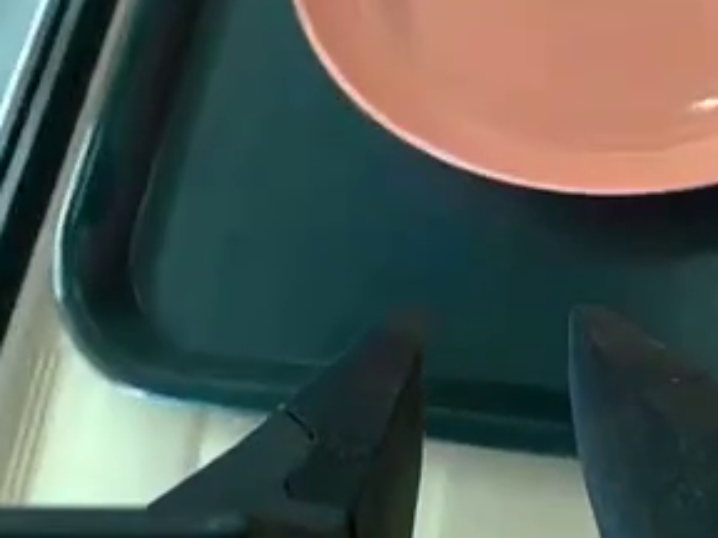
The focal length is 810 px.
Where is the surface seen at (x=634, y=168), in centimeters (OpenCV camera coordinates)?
(8.3, -3.0, 23.4)

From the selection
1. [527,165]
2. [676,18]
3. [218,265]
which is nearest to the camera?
[527,165]

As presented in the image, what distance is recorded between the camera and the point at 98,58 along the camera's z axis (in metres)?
0.349

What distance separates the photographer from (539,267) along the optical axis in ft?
0.885

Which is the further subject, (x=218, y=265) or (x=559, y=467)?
(x=218, y=265)

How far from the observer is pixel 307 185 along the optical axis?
1.017ft

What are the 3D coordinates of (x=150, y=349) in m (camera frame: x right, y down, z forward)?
(-0.072, 0.028, 0.294)

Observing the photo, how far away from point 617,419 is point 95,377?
25.9cm

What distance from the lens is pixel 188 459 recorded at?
290mm

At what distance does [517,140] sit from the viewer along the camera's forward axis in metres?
0.260

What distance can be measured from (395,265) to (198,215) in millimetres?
85

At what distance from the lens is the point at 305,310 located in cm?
29.3

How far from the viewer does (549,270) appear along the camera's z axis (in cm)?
26.8

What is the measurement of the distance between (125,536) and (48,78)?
0.342 meters

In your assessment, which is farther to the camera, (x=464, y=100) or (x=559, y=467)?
(x=464, y=100)

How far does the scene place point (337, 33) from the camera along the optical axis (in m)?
0.289

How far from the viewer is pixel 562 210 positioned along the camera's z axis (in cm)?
27.3

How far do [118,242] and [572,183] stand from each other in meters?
0.176

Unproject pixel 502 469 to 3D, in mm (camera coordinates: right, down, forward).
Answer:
(46, 62, 255)

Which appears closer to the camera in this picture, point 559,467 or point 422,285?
point 559,467

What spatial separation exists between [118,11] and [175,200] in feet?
0.315

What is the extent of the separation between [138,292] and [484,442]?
14.6 centimetres

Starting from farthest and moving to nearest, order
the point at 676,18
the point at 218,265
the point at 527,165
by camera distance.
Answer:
the point at 218,265 > the point at 676,18 > the point at 527,165
